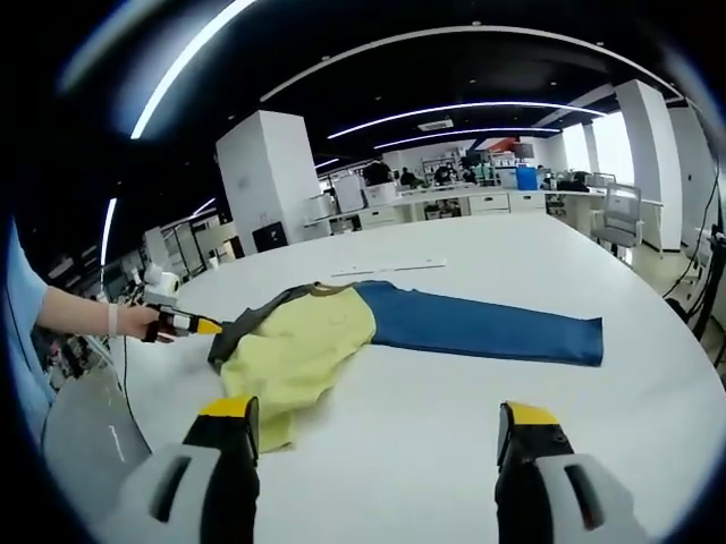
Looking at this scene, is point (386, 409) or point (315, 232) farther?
point (315, 232)

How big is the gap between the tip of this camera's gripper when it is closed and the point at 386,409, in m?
0.104

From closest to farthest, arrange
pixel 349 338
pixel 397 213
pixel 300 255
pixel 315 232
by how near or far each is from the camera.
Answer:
pixel 349 338, pixel 300 255, pixel 397 213, pixel 315 232

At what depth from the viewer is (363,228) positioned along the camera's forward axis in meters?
2.477

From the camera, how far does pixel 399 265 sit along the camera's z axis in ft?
1.885

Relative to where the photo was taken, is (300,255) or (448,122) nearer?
(300,255)

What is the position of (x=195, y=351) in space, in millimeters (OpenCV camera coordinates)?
(-385, 130, 397)

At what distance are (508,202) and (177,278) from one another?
2432 mm

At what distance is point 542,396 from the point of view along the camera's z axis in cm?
16.0

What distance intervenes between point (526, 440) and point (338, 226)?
335.9cm

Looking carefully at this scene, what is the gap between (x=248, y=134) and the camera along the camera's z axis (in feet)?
7.541

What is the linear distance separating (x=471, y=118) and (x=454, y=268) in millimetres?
6023

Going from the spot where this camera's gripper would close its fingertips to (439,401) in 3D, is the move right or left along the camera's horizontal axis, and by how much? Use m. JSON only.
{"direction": "right", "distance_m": 0.048}

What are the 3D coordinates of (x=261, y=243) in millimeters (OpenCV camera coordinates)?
(-1397, -598, 2675)

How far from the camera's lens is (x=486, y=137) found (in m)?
4.635

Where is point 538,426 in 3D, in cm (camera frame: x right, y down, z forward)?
(6.6, 5.5, 6.9)

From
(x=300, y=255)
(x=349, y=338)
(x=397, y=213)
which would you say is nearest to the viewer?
(x=349, y=338)

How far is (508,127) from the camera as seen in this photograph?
4240mm

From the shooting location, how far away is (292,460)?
170 mm

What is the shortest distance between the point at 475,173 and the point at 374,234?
493.7cm

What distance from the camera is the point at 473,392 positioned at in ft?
0.636

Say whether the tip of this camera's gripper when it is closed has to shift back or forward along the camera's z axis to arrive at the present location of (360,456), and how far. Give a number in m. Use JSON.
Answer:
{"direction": "forward", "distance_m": 0.039}

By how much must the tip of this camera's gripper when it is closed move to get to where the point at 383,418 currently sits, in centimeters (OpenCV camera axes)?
(-0.3, 6.4, 7.5)

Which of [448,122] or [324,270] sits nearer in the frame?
[324,270]

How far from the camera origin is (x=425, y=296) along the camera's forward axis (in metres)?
0.397

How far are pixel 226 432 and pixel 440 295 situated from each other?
37.8 centimetres

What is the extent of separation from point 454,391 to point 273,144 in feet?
10.726
